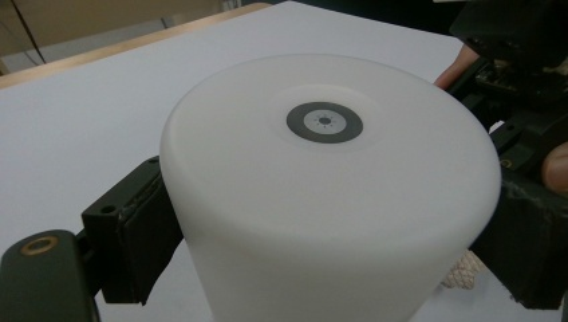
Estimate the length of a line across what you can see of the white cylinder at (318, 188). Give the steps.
Real size ~ 6.4 cm
Opposite edges: (168, 188), (499, 188)
Size in pixels = 499 - 168 = 331 px
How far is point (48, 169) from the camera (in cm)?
23.2
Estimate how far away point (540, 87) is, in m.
0.126
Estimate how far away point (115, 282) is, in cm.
7.0
